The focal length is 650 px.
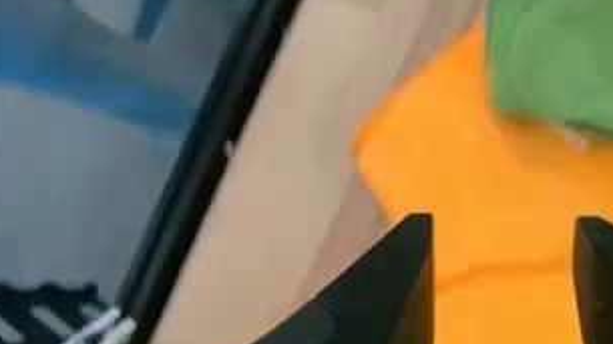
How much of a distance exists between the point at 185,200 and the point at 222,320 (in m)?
0.064

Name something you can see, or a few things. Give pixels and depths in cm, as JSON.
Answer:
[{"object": "orange towel", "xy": [521, 220], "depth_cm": 23.1}]

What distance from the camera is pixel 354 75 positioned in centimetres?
30.7

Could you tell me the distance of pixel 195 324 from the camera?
330 millimetres

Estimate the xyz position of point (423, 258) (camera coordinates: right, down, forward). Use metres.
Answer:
(0.016, 0.012, 0.090)

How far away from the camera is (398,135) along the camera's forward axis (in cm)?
26.5

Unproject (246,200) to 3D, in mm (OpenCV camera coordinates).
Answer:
(-27, 13, 328)

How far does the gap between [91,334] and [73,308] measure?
23.7 cm

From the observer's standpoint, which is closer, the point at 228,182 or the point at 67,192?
the point at 228,182

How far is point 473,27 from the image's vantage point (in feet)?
0.900

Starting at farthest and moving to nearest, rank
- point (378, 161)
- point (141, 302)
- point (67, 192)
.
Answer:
point (67, 192)
point (141, 302)
point (378, 161)

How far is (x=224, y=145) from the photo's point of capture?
0.343m

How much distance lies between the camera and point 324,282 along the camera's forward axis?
0.973ft

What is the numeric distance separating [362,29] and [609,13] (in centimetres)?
11.7

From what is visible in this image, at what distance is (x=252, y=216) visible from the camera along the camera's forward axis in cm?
32.4

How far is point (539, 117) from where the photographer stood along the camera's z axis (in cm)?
24.0

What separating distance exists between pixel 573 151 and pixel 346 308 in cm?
18.6

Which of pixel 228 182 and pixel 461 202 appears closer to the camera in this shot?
pixel 461 202
